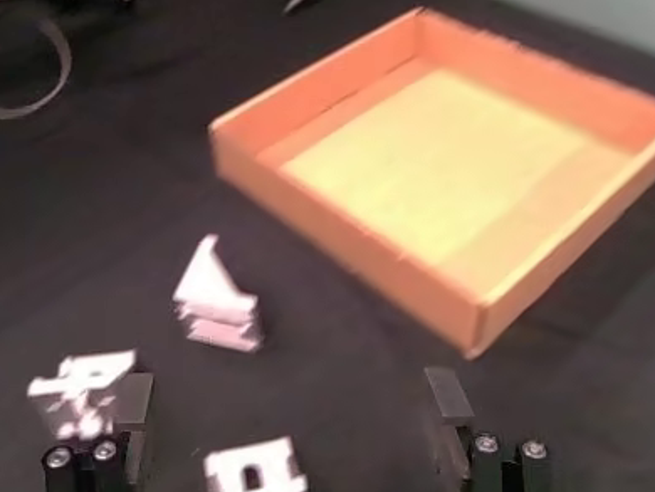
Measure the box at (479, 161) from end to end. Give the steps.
Physical span ≈ 20.5 cm
Edge pixels: (332, 53), (592, 244)
Span in pixels = √((592 − 332)² + (244 − 53)²) = 323 px
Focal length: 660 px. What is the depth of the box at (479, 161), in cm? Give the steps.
Depth = focal length × physical span ÷ span in pixels = 660 × 20.5 ÷ 323 = 41.9 cm
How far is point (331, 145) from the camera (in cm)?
44.7
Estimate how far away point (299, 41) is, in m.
0.560
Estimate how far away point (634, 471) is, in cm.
27.2
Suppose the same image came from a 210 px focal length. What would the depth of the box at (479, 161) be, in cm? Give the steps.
Depth = focal length × physical span ÷ span in pixels = 210 × 20.5 ÷ 323 = 13.3 cm
